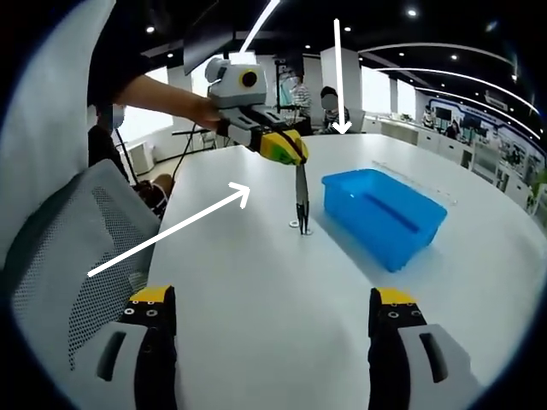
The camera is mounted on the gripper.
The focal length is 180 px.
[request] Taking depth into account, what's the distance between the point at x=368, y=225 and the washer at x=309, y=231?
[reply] ~81mm
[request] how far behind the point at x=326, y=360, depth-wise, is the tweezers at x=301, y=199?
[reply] ~101mm
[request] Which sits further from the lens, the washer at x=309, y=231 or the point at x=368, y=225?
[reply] the washer at x=309, y=231
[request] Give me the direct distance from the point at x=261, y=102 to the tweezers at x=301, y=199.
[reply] ~162mm
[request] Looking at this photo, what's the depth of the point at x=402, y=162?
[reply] ~483mm
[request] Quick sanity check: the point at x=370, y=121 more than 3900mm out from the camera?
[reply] no
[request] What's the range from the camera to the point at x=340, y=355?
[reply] ~102mm
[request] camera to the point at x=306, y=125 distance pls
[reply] ~2396mm
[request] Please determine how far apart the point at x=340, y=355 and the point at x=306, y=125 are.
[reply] ~2678mm
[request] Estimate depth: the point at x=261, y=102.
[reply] ~238mm
